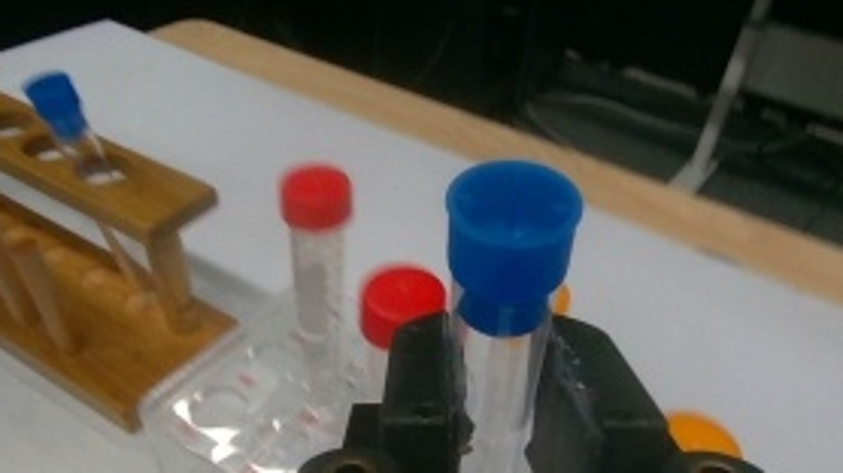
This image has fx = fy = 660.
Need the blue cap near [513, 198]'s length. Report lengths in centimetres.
1.9 centimeters.
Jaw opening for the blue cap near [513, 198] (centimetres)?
1.2 centimeters.
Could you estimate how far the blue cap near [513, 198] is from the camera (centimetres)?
6.5 centimeters.
